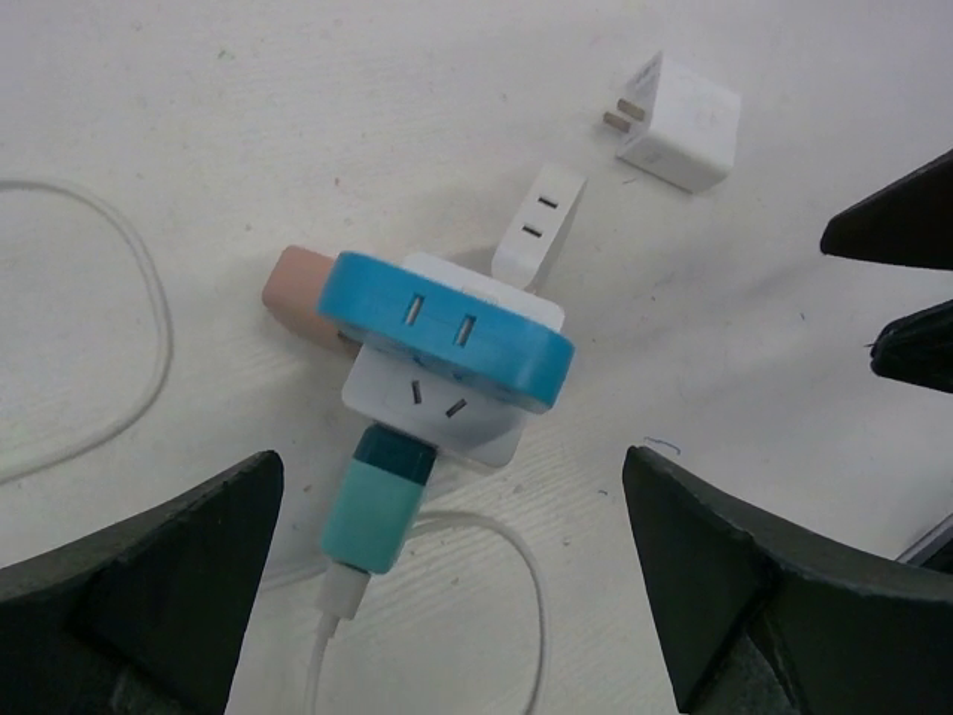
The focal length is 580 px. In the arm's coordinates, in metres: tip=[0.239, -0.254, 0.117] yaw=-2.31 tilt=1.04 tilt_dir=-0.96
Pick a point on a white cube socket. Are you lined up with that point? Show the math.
White cube socket: pixel (392, 391)
Going straight down, the gripper lands at: (410, 457)
Error right in the image: about -0.008 m
Error up in the image: about 0.021 m
Image right, in the arm's axes = (cos(yaw), sin(yaw)) = (cos(-2.31), sin(-2.31)) = (-0.674, -0.739)
Image up, in the arm's axes = (-sin(yaw), cos(yaw)) = (0.739, -0.674)
Move = error right * image right + error up * image up = -0.008 * (-0.674, -0.739) + 0.021 * (0.739, -0.674) = (0.021, -0.008) m
New position = tip + move = (0.239, -0.254) + (0.021, -0.008) = (0.260, -0.262) m
Length of the move = sqrt(0.021^2 + (-0.008)^2) = 0.022 m
Lined up (within 0.02 m)? 0.022 >= 0.02, so no
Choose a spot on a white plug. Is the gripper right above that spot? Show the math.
White plug: pixel (679, 119)
Going straight down, the gripper lands at: (410, 457)
Error right in the image: about 0.146 m
Error up in the image: about 0.172 m
Image right, in the arm's axes = (cos(yaw), sin(yaw)) = (cos(-2.31), sin(-2.31)) = (-0.674, -0.739)
Image up, in the arm's axes = (-sin(yaw), cos(yaw)) = (0.739, -0.674)
Move = error right * image right + error up * image up = 0.146 * (-0.674, -0.739) + 0.172 * (0.739, -0.674) = (0.029, -0.224) m
New position = tip + move = (0.239, -0.254) + (0.029, -0.224) = (0.268, -0.478) m
Length of the move = sqrt(0.029^2 + (-0.224)^2) = 0.226 m
Lined up (within 0.02 m)? 0.226 >= 0.02, so no
